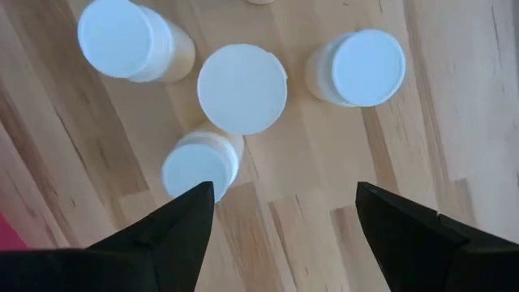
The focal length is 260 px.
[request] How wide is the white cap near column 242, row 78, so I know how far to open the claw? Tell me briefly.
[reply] About 4.4 cm, judging by the image.
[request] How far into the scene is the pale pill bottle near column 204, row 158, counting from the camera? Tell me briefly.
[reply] 13.4 cm.
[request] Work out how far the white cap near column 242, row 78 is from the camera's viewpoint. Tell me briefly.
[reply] The depth is 12.8 cm.
